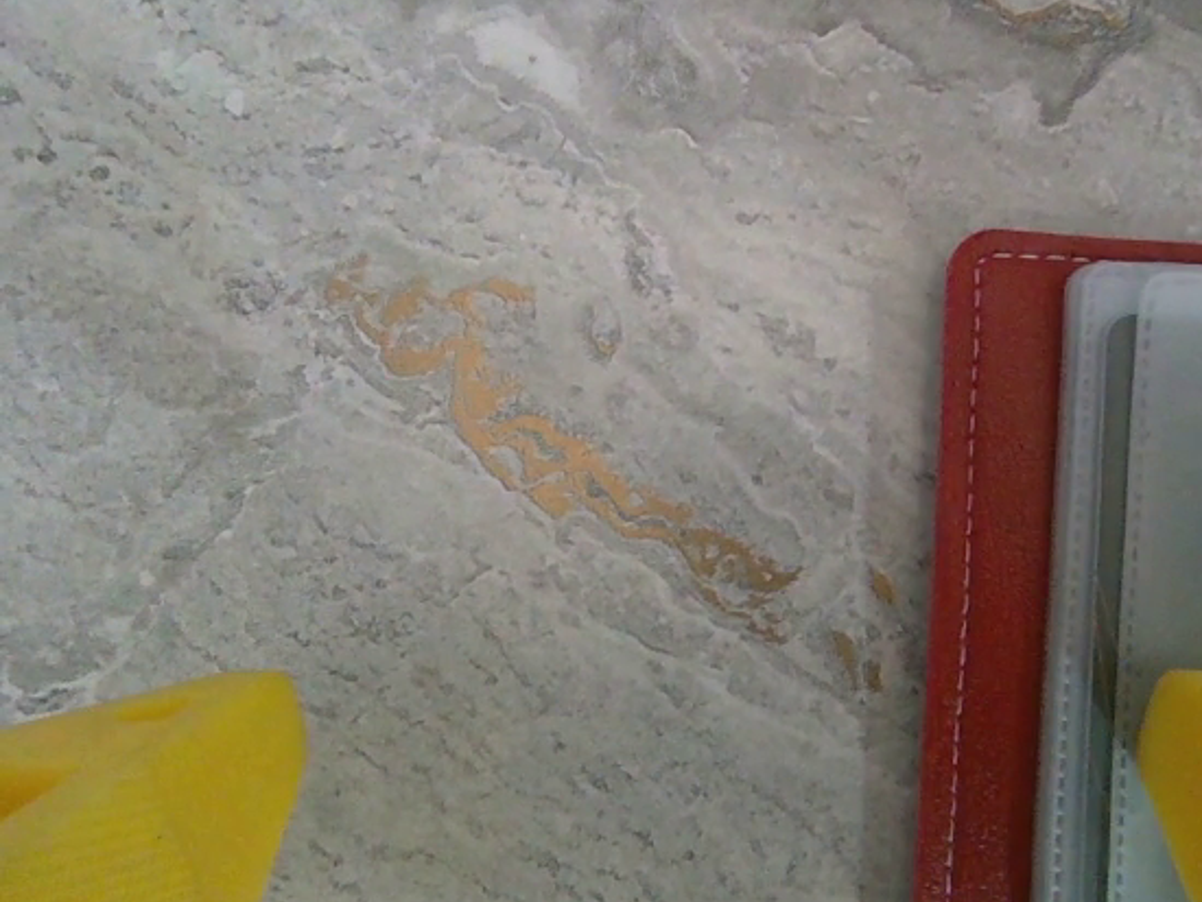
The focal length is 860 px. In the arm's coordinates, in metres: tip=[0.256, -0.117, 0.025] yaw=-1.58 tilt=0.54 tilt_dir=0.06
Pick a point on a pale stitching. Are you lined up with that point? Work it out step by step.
Pale stitching: pixel (1041, 256)
Going straight down, the gripper lands at: (726, 691)
Offset right in the image ~ 0.040 m
Offset up in the image ~ 0.053 m
Image right, in the arm's axes = (cos(yaw), sin(yaw)) = (cos(-1.58), sin(-1.58)) = (-0.009, -1.000)
Image up, in the arm's axes = (-sin(yaw), cos(yaw)) = (1.000, -0.009)
Move = offset right * image right + offset up * image up = 0.040 * (-0.009, -1.000) + 0.053 * (1.000, -0.009) = (0.053, -0.040) m
Goal = tip + move = (0.256, -0.117) + (0.053, -0.040) = (0.309, -0.157) m
Distance to move = sqrt(0.053**2 + (-0.040)**2) = 0.066 m
Lined up (within 0.02 m)? 0.066 >= 0.02, so no
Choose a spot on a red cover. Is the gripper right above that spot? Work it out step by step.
Red cover: pixel (1002, 333)
Going straight down, the gripper lands at: (726, 691)
Offset right in the image ~ 0.035 m
Offset up in the image ~ 0.043 m
Image right, in the arm's axes = (cos(yaw), sin(yaw)) = (cos(-1.58), sin(-1.58)) = (-0.009, -1.000)
Image up, in the arm's axes = (-sin(yaw), cos(yaw)) = (1.000, -0.009)
Move = offset right * image right + offset up * image up = 0.035 * (-0.009, -1.000) + 0.043 * (1.000, -0.009) = (0.043, -0.035) m
Goal = tip + move = (0.256, -0.117) + (0.043, -0.035) = (0.299, -0.152) m
Distance to move = sqrt(0.043**2 + (-0.035)**2) = 0.055 m
Lined up (within 0.02 m)? 0.055 >= 0.02, so no
